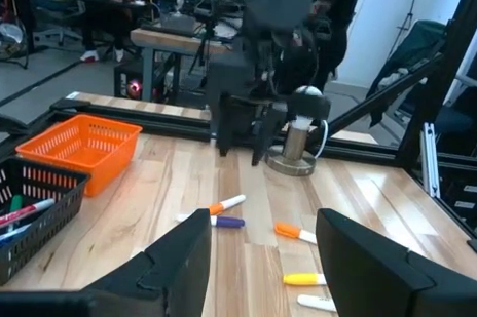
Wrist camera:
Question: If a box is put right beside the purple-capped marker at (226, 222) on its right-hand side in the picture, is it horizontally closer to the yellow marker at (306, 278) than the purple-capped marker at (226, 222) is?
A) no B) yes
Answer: B

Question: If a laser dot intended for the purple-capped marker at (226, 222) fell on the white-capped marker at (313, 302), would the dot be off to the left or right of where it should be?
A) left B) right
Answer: B

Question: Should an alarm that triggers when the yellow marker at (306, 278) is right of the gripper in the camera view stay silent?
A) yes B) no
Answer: B

